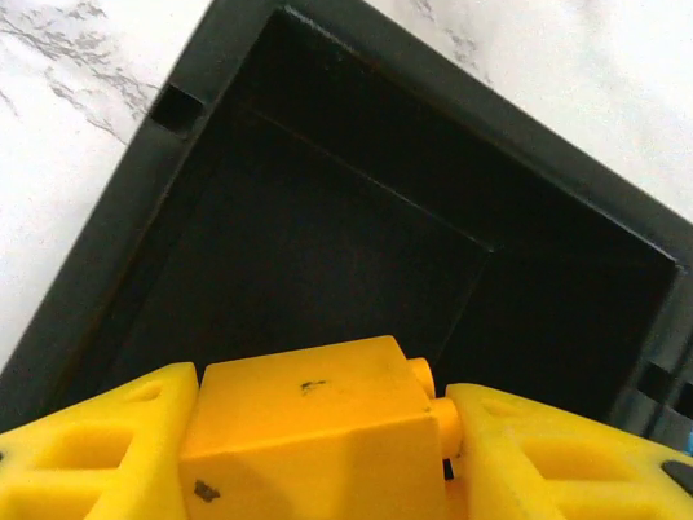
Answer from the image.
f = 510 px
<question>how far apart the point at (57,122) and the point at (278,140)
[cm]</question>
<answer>around 6.8 centimetres</answer>
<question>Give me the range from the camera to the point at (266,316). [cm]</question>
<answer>around 16.6 centimetres</answer>
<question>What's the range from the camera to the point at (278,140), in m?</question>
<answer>around 0.163 metres</answer>
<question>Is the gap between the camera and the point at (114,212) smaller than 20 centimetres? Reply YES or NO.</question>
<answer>YES</answer>
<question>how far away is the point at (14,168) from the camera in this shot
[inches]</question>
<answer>around 5.8 inches</answer>
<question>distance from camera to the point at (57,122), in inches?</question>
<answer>around 5.9 inches</answer>
